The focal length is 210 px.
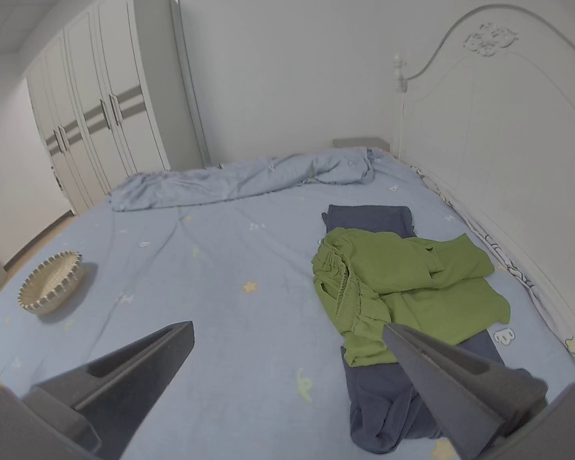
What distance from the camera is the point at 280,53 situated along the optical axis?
127.5 cm

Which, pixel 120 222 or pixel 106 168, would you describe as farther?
pixel 106 168

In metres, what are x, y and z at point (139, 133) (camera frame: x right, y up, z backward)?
(-1.047, 0.680, -1.181)

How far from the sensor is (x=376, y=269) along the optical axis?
1.161 feet

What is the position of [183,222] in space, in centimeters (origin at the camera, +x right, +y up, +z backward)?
(-38.5, 2.8, -71.9)

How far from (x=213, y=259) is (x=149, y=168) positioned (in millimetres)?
1300

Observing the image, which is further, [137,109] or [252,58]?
[252,58]

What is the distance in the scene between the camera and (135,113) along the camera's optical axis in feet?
3.60

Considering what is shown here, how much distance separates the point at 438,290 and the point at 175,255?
25.65 inches

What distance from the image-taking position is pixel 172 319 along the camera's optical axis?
0.37m

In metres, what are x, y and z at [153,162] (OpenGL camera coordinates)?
(-0.990, 0.498, -1.318)

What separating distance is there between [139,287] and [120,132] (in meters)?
1.41

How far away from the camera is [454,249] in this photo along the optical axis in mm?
385

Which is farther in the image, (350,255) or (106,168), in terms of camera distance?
(106,168)

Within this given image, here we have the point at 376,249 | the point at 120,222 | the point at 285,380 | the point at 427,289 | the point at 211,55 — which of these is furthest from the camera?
the point at 211,55

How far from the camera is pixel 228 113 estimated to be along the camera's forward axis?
5.130ft

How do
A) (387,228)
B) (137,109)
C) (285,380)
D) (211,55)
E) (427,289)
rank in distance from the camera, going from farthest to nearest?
(211,55) > (137,109) > (387,228) > (427,289) > (285,380)

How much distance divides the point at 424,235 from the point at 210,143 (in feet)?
5.90

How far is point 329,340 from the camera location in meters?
0.32

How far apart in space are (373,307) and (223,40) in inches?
76.28

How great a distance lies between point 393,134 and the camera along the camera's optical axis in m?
1.08

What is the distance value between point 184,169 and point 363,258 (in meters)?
1.58

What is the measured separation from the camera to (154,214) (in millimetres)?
814
